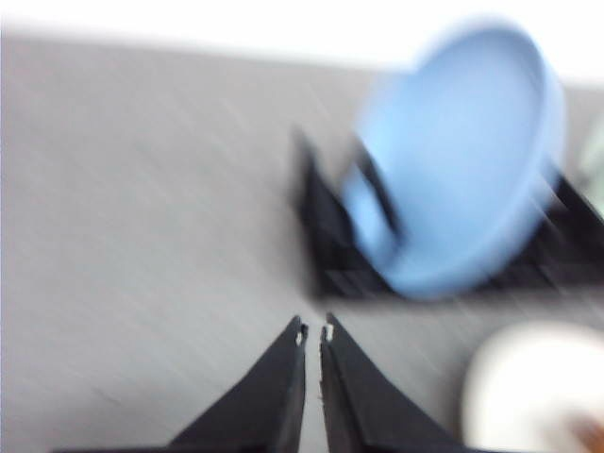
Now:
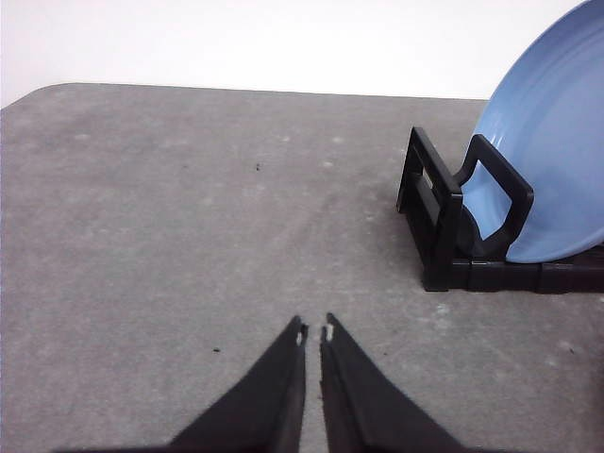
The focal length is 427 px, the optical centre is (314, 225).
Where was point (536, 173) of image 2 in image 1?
[413, 189]
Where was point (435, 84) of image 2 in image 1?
[344, 46]
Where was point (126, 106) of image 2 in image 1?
out of view
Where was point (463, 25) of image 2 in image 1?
out of view
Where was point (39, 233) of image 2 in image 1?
out of view
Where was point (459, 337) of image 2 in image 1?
hidden
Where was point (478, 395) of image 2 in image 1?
hidden
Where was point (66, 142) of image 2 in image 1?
out of view
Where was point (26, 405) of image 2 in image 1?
out of view
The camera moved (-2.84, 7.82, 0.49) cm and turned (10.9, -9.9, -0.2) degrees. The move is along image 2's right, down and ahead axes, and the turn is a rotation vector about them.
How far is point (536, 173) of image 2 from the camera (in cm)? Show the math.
Same point in image 1: (413, 189)
Lens distortion: small
Corrected for the turn = (413, 189) rotated by (-10.9, 9.9, 0.2) degrees = (495, 271)
Parallax in y = 271 - 173 = 98 px
Pixels from centre = 271 - 225 = 46 px
Depth = (focal length * move down - pixels from centre * move ahead) / parallax = (427 * 7.82 - 46 * 0.49) / 98 = (3339.14 - 22.54) / 98 = 3316.6 / 98 = 33.8 cm
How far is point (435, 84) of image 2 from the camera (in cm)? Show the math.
Same point in image 1: (344, 46)
Lens distortion: small
Corrected for the turn = (344, 46) rotated by (-10.9, 9.9, 0.2) degrees = (416, 132)
Parallax in y = 132 - 84 = 48 px
Pixels from centre = 132 - 225 = -93 px
Depth = (focal length * move down - pixels from centre * move ahead) / parallax = (427 * 7.82 - (-93) * 0.49) / 48 = (3339.14 - (-45.57)) / 48 = 3384.71 / 48 = 70.5 cm
